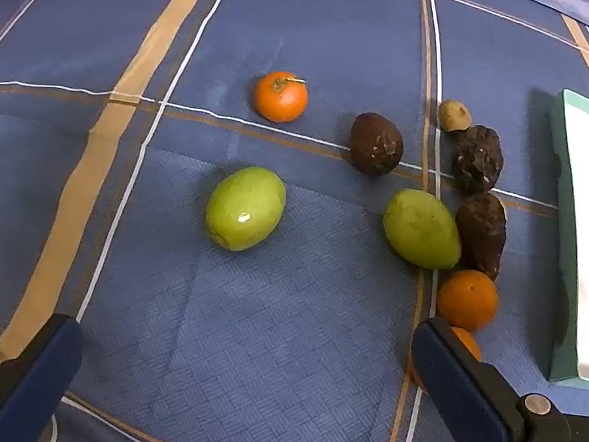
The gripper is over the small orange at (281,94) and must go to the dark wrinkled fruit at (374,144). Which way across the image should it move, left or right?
right
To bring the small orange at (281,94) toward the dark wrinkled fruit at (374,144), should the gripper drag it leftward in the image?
no
